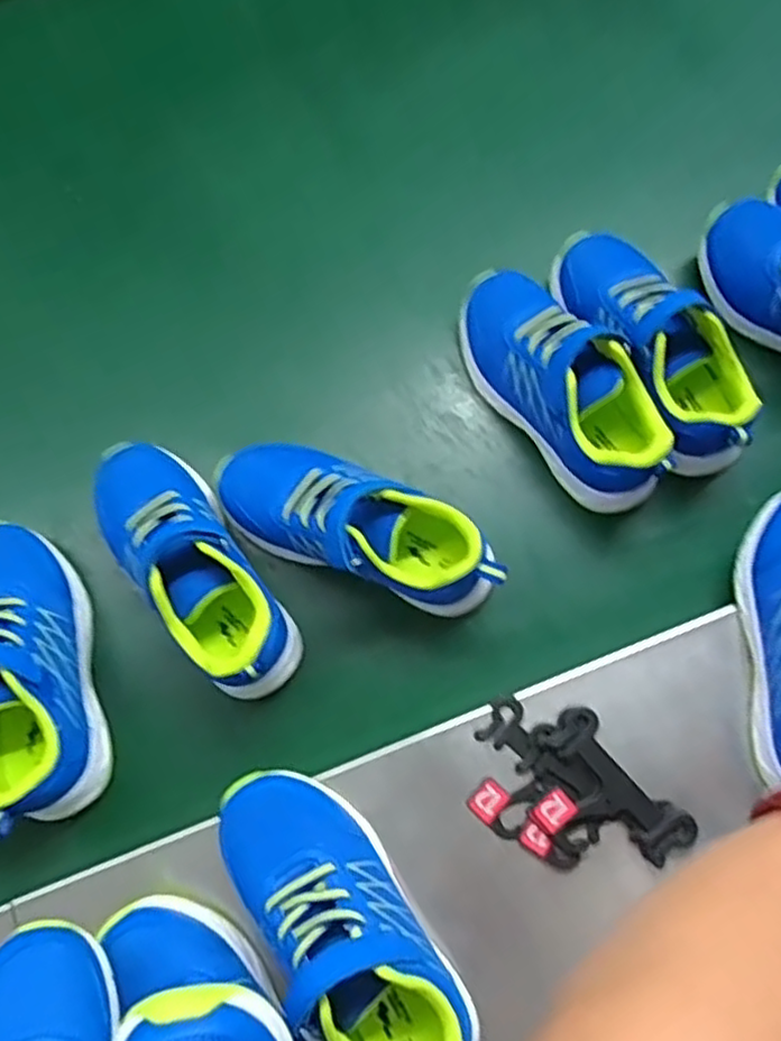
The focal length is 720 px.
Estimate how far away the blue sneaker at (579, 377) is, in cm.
52.0
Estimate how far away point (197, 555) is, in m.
0.455
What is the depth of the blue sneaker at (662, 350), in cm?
52.8
